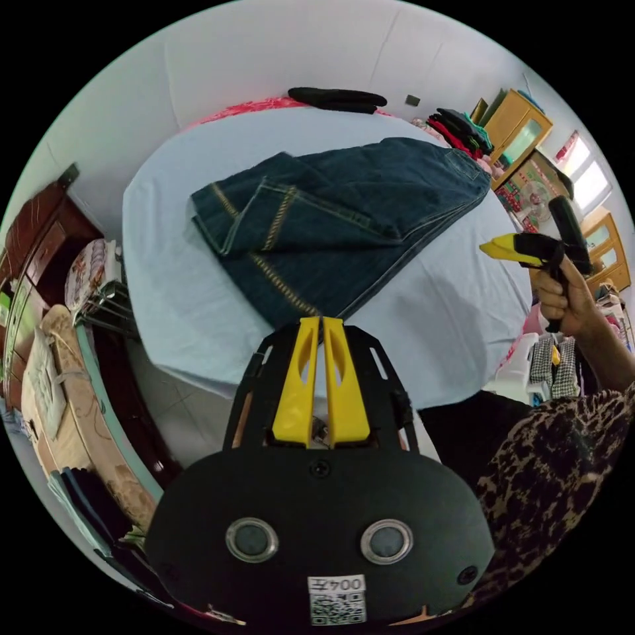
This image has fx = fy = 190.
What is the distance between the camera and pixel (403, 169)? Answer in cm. It's roughly 22.4 centimetres from the lens.
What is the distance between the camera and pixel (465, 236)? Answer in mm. About 215 millimetres from the camera.
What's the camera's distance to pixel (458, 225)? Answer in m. I'd say 0.215 metres.
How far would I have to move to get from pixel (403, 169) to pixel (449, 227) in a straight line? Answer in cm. Close to 12.5 centimetres.
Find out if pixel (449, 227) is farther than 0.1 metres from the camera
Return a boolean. True
